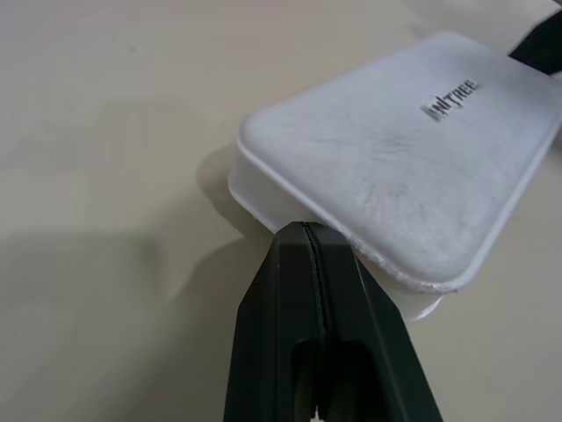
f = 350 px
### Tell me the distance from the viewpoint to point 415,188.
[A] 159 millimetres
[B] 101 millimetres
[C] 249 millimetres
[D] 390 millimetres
B

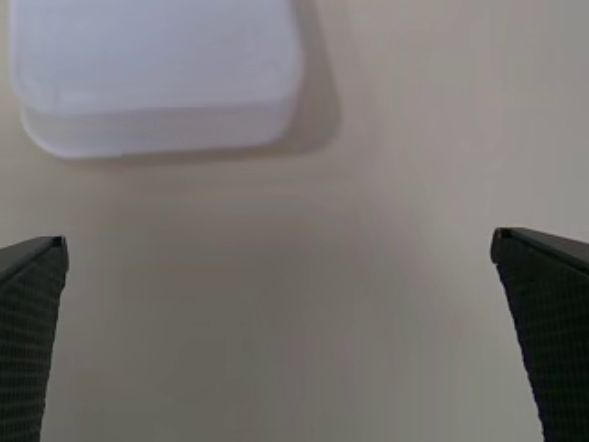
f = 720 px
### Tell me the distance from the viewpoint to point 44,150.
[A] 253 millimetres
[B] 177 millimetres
B

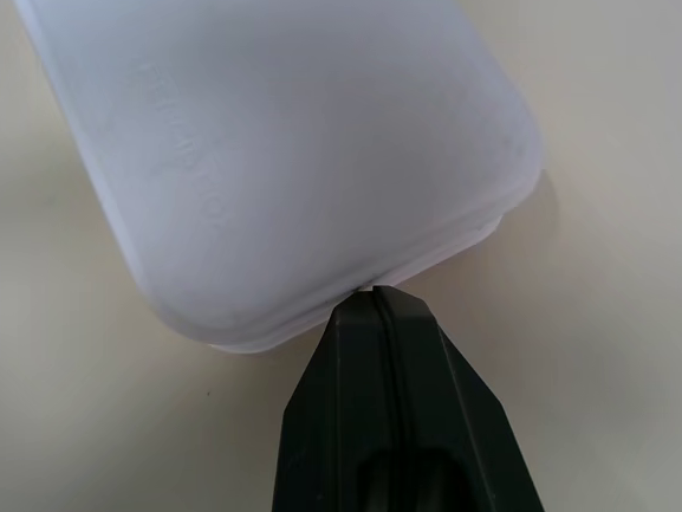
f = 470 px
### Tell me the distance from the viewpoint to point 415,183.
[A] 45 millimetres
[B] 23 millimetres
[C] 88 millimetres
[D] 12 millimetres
C

